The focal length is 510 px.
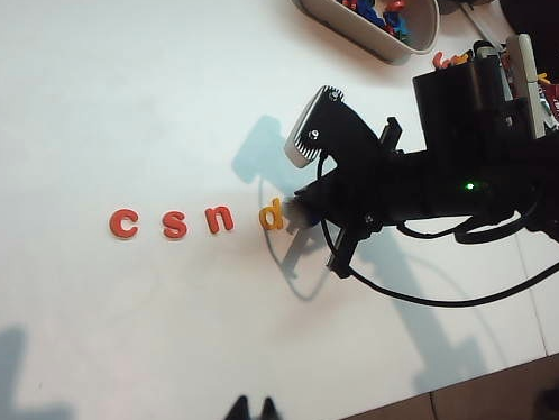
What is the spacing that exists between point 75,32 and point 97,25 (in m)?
0.021

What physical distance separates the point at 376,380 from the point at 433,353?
84 mm

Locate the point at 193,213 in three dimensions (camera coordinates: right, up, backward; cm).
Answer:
(-7.8, -0.4, -47.0)

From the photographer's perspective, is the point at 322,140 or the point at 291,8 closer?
the point at 322,140

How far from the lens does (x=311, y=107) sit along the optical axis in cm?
40.6

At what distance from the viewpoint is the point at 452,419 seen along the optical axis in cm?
145.7

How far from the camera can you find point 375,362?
1.690ft

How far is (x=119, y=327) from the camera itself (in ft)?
1.366

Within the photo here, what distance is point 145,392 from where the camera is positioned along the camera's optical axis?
16.22 inches

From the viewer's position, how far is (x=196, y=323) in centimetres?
44.5

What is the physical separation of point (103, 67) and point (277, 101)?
0.175 m

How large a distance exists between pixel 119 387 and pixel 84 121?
0.732 feet

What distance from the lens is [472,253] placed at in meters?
0.621

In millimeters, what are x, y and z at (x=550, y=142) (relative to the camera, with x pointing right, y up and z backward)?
(166, 42, -307)

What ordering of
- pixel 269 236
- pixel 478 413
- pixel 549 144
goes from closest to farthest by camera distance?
pixel 549 144
pixel 269 236
pixel 478 413

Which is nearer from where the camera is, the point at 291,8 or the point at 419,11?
the point at 291,8

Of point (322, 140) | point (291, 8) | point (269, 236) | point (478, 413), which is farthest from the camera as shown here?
point (478, 413)

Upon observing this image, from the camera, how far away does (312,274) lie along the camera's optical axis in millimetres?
509

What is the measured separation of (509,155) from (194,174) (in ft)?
0.900

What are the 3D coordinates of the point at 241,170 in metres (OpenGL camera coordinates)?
(-0.037, 0.039, -0.505)

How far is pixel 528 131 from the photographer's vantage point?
361 mm

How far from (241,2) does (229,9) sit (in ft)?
0.063

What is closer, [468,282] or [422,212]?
[422,212]
